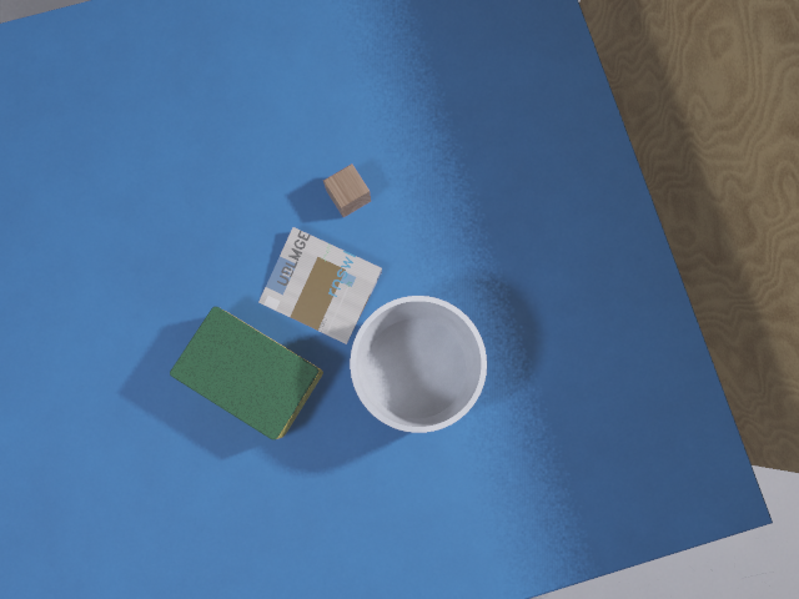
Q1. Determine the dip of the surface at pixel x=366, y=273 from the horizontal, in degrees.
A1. 11

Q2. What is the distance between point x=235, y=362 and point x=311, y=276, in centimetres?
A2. 10

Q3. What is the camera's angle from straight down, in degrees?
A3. 10

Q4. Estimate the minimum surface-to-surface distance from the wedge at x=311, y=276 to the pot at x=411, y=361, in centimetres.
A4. 2

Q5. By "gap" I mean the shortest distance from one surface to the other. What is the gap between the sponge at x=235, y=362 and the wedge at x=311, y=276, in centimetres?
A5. 2

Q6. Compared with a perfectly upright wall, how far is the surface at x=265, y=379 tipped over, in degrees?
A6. 90

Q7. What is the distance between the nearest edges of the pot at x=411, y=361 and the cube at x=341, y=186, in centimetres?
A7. 10

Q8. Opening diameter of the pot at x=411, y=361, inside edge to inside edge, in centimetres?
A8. 10

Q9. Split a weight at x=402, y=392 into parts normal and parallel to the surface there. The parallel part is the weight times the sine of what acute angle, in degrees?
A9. 0

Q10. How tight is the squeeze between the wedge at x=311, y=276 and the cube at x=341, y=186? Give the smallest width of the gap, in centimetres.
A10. 3

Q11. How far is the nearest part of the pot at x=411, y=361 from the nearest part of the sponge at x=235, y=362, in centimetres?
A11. 3

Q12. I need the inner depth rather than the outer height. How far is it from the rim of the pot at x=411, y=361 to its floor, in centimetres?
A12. 6

